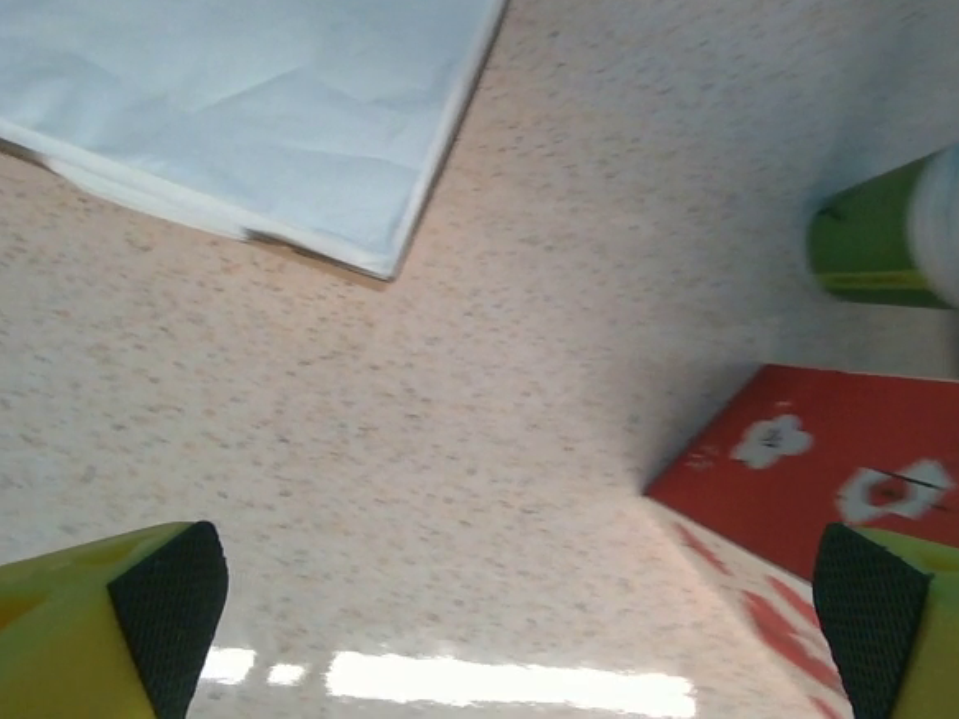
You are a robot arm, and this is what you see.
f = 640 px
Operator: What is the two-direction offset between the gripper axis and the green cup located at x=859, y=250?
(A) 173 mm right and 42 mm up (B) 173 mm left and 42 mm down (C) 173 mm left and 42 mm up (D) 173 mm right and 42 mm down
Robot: D
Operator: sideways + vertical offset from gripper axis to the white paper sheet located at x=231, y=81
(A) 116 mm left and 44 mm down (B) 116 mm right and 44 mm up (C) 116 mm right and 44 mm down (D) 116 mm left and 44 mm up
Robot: D
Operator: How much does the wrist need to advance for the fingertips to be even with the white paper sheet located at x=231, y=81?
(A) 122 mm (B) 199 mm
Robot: B
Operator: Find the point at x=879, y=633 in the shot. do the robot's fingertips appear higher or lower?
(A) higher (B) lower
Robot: A
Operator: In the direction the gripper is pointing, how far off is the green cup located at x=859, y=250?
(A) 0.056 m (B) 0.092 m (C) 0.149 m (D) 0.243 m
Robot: D
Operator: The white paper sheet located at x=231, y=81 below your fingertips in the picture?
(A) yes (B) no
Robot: B
